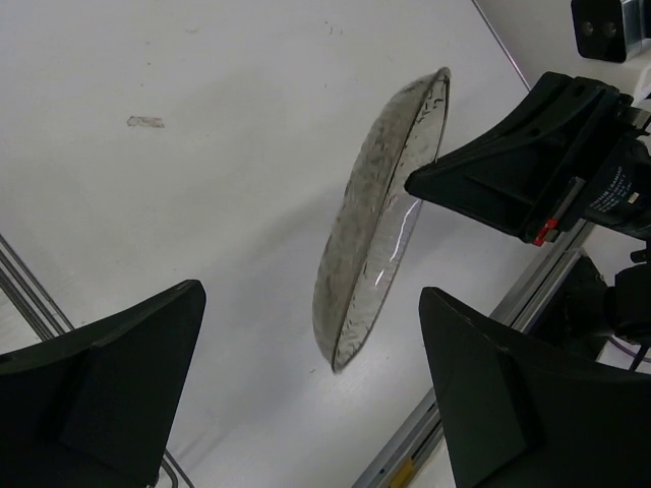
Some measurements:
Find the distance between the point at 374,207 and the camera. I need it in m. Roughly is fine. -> 0.17 m.
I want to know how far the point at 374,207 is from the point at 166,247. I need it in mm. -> 238 mm.
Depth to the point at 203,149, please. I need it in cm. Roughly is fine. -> 38 cm.
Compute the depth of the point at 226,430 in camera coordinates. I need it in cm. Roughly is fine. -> 33 cm.
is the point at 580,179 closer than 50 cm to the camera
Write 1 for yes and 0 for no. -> 1
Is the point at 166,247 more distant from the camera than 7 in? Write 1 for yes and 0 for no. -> 1
